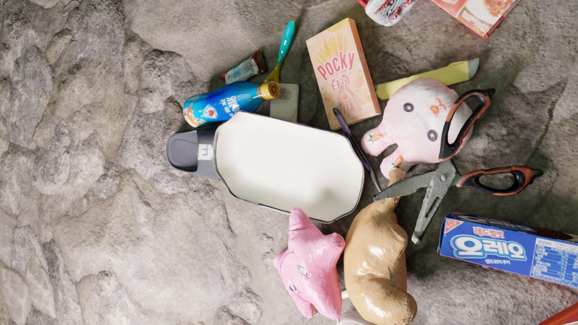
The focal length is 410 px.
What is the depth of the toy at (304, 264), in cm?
66.4
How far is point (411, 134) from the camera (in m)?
0.57
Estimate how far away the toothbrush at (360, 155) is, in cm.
64.5
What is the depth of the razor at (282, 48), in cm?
72.3
